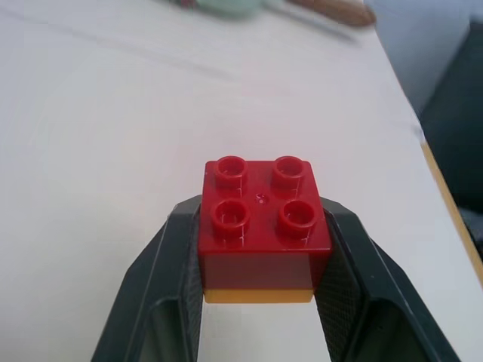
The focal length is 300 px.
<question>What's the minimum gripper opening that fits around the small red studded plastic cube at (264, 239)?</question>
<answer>3.1 centimetres</answer>
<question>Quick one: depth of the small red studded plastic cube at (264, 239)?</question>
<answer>7.1 centimetres</answer>
